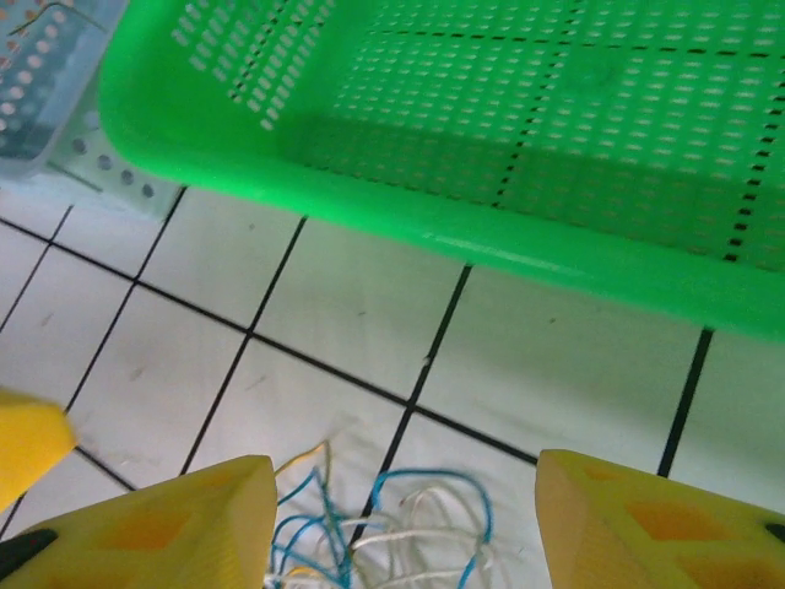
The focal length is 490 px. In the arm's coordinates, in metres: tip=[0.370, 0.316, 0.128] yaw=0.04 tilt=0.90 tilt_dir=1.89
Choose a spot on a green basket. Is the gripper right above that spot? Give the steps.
Green basket: pixel (584, 144)
Spot straight below the gripper: (498, 487)
Error right in the image ≈ 0.055 m
Error up in the image ≈ 0.146 m
Image right, in the arm's axes = (cos(yaw), sin(yaw)) = (cos(0.04), sin(0.04)) = (0.999, 0.040)
Image up, in the arm's axes = (-sin(yaw), cos(yaw)) = (-0.040, 0.999)
Move = error right * image right + error up * image up = 0.055 * (0.999, 0.040) + 0.146 * (-0.040, 0.999) = (0.049, 0.148) m
Target = tip + move = (0.370, 0.316) + (0.049, 0.148) = (0.419, 0.464) m
Length of the move = sqrt(0.049^2 + 0.148^2) = 0.156 m
Lined up (within 0.02 m)? 0.156 >= 0.02, so no
